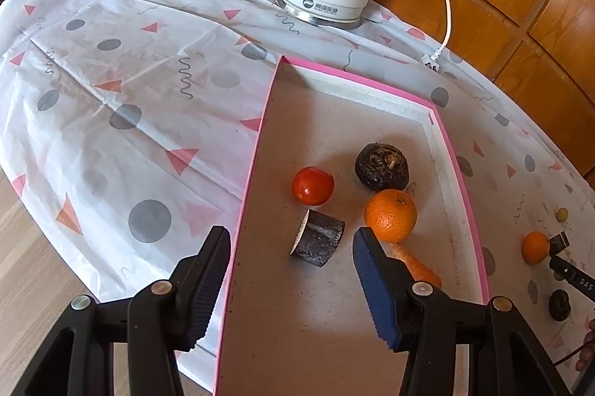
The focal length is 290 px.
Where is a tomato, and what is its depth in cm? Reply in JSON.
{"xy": [312, 185], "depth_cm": 19.3}
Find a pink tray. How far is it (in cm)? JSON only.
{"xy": [431, 174], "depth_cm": 26.5}
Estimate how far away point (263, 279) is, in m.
0.165
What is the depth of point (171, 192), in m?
0.186
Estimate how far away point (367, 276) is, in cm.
9.4
